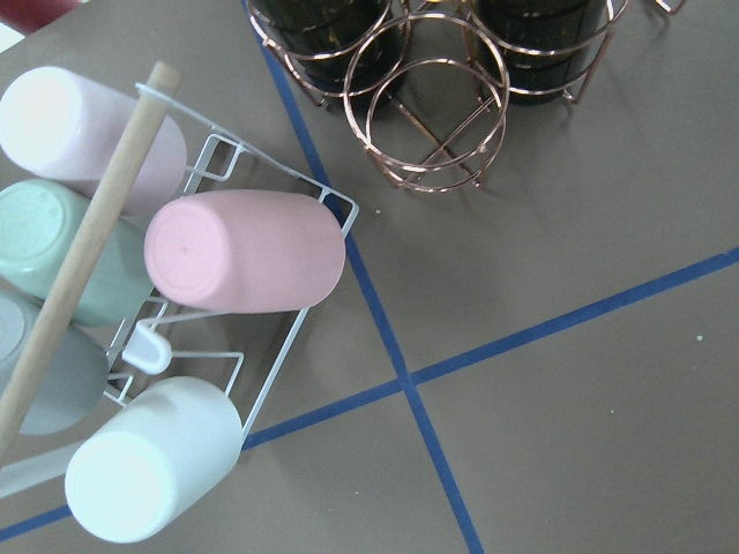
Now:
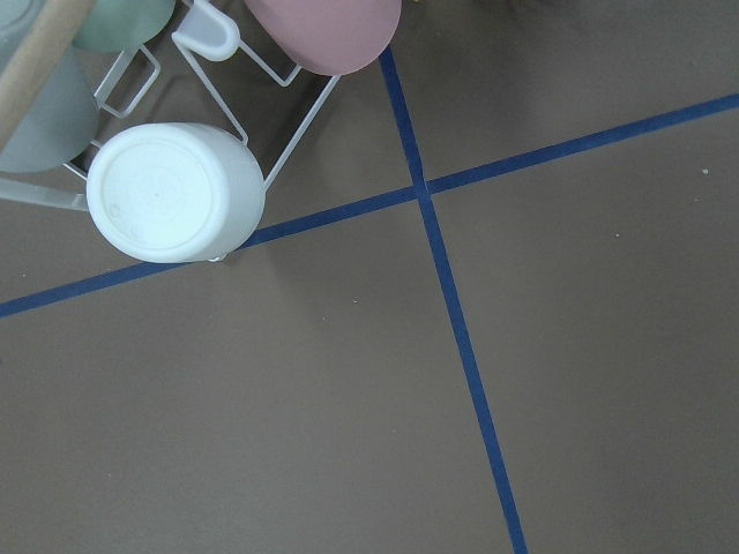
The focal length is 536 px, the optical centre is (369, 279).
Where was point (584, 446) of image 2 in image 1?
out of view
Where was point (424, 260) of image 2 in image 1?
[416, 449]
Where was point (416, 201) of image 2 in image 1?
[402, 392]
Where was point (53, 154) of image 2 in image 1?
[70, 418]
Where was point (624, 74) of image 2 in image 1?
[592, 250]
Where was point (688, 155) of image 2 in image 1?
[677, 322]
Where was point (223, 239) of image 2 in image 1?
[182, 512]
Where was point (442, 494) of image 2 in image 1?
out of view
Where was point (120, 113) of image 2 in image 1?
hidden
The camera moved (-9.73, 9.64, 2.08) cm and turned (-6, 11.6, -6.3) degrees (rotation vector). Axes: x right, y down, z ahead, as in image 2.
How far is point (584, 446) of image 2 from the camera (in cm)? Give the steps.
Match in image 1: out of view, so can't triangulate
Depth ~ 39.5 cm
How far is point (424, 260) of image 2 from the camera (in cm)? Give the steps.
Match in image 1: (416, 449)
Lens distortion: small
Without the rotation = (416, 449) rotated by (6, -11.6, 6.3) degrees = (292, 388)
Parallax in x = 292 - 424 = -132 px
Pixels from centre = 292 - 369 = -77 px
Depth = (focal length * move right - pixels from centre * move ahead) / parallax = (536 * (-9.73) - (-77) * 2.08) / (-132) = (-5215.28 - (-160.16)) / (-132) = -5055.12 / (-132) = 38.3 cm
